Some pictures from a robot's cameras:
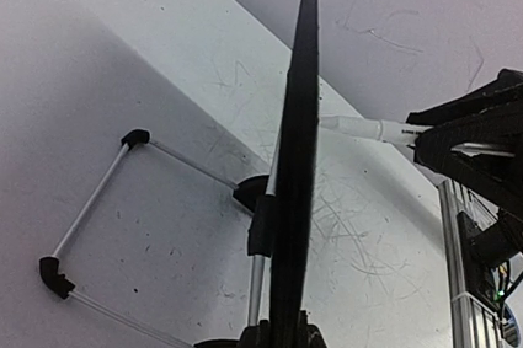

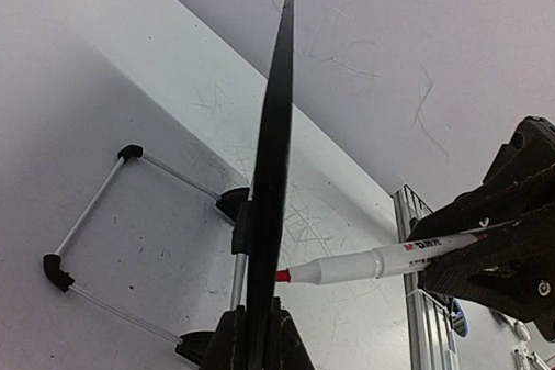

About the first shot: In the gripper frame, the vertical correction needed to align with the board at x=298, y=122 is 6 centimetres up.
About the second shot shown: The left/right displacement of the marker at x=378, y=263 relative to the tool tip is 4 centimetres right.
